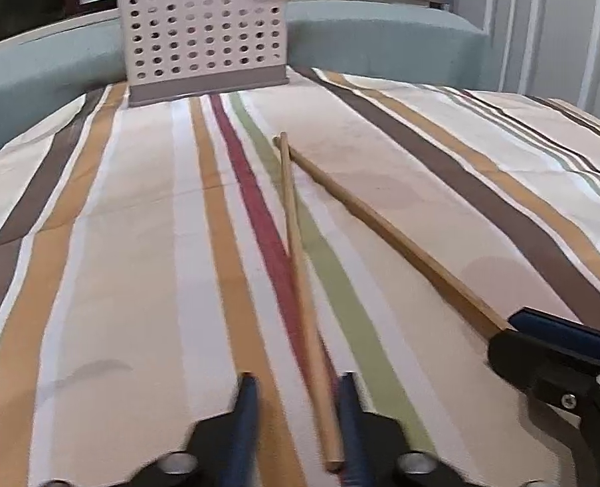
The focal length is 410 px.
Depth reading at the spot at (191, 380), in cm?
13.1

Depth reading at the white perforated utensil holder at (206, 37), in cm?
38.8

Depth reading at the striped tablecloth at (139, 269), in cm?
17.9

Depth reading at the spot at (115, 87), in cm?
48.4

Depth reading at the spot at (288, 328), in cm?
15.1

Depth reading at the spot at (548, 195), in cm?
25.1

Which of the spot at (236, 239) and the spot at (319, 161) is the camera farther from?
spot at (319, 161)

